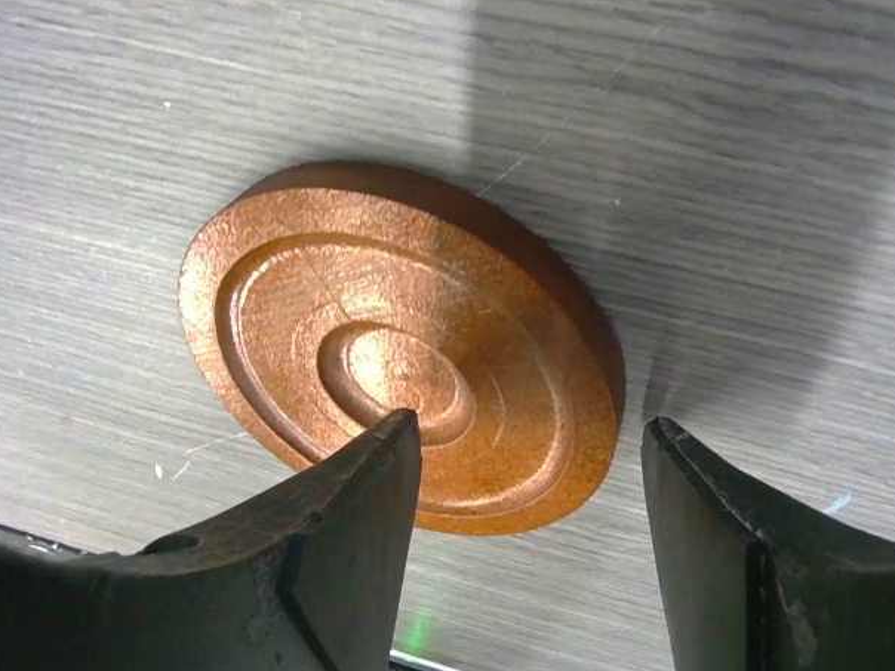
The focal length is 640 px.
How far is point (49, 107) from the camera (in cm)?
13.7
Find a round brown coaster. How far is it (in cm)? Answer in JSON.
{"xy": [377, 298], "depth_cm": 13.8}
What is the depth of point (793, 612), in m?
0.062
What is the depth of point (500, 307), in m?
0.129
